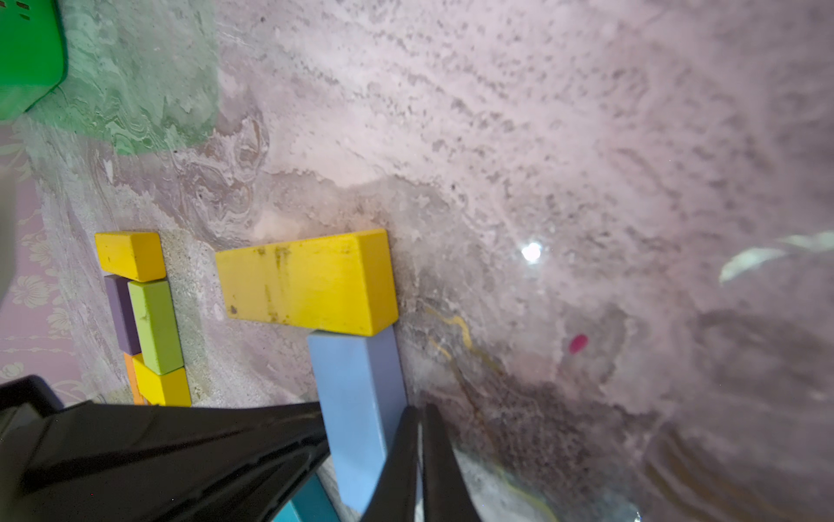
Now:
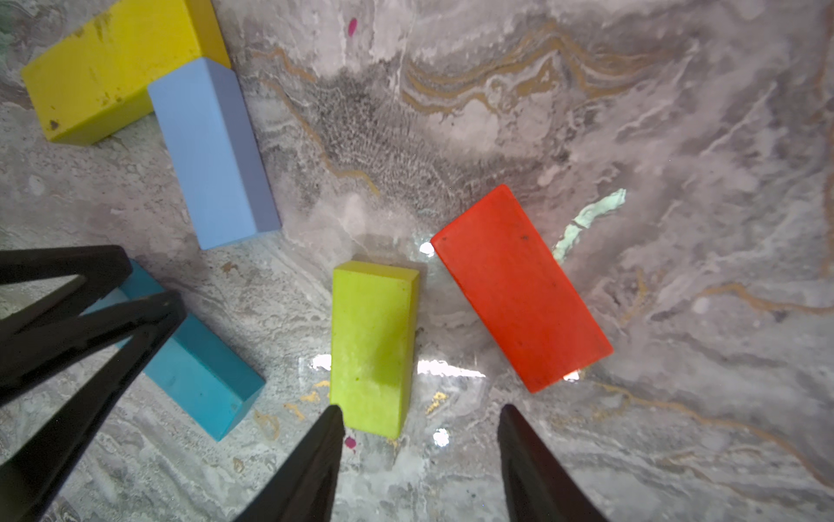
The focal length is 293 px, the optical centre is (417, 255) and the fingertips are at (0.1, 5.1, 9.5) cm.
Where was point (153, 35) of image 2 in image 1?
[324, 290]
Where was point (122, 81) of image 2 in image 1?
[291, 312]
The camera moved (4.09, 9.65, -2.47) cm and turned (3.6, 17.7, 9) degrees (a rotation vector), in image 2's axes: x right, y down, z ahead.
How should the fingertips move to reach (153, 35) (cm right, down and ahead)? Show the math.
In image 1: (324, 290)
Lens distortion: small
Corrected for the turn = (324, 290) rotated by (-3.6, -17.7, -9) degrees = (218, 341)
Disparity in y = 341 - 35 = 306 px
Pixels from centre = 341 - 255 = 86 px
Depth = (focal length × move down - pixels from centre × move ahead) / disparity = (293 × 9.65 - 86 × (-2.47)) / 306 = (2827.45 - (-212.42)) / 306 = 3039.87 / 306 = 9.9 cm
Right of the camera ≈ -9.0 cm
Down from the camera ≈ -7.0 cm
Offset = (right, down, depth) - fingertips = (-9.0, -7.0, 9.9) - (0.1, 5.1, 9.5) = (-9.1, -12.1, 0.4) cm
Would closing now pinch that exact spot? no
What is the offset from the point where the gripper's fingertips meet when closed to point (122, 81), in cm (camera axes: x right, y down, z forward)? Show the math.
In image 1: (291, 312)
Lens distortion: small
Corrected for the turn = (291, 312) rotated by (-3.6, -17.7, -9) degrees = (175, 378)
Disparity in y = 378 - 81 = 297 px
Pixels from centre = 378 - 255 = 123 px
Depth = (focal length × move down - pixels from centre × move ahead) / disparity = (293 × 9.65 - 123 × (-2.47)) / 297 = (2827.45 - (-303.81)) / 297 = 3131.26 / 297 = 10.5 cm
Right of the camera ≈ -10.6 cm
Down from the camera ≈ -5.8 cm
Offset = (right, down, depth) - fingertips = (-10.6, -5.8, 10.5) - (0.1, 5.1, 9.5) = (-10.7, -10.9, 1.0) cm
Would closing now pinch that exact spot? no
